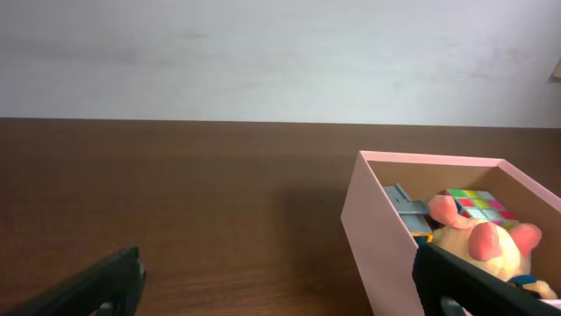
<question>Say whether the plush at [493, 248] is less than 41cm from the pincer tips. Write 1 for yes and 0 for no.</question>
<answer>1</answer>
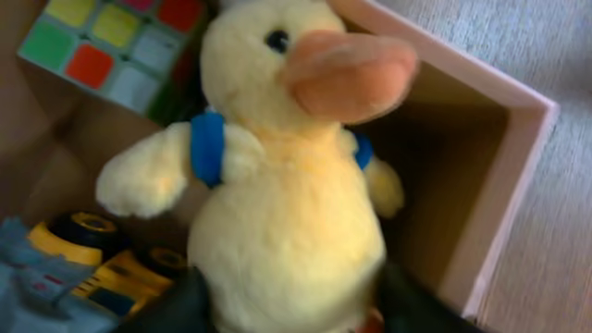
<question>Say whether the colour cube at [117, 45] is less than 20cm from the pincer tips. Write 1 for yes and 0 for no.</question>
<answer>1</answer>
